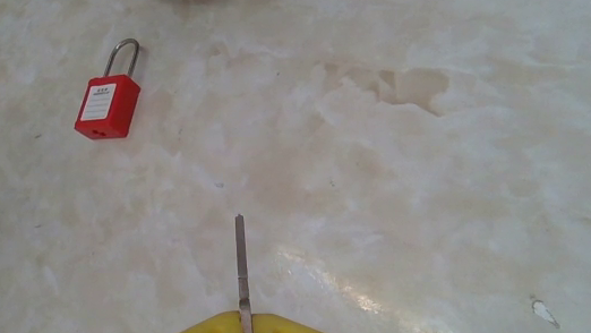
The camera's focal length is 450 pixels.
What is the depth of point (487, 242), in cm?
20.5
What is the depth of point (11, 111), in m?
0.426
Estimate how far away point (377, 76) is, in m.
0.264
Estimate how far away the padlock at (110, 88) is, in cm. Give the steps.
Real size: about 4.0 cm
Opposite edges: (90, 81), (137, 97)
Size in the image = sqrt((137 - 90)^2 + (97 - 81)^2) = 50 px
Distance = focal length * real size / size in the image = 450 * 4.0 / 50 = 36.0 cm
